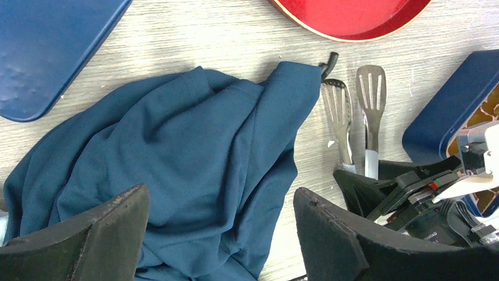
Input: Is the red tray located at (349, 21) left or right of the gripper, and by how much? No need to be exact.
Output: 15 cm right
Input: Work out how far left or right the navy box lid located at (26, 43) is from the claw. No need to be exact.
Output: 16 cm left
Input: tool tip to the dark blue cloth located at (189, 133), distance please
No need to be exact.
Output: 12 cm
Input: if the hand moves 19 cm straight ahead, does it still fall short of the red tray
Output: Yes
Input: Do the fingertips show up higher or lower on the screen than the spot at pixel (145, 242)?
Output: Higher
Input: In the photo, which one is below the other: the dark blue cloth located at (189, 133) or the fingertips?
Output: The fingertips
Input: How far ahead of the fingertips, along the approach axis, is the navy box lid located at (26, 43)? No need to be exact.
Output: 13 cm
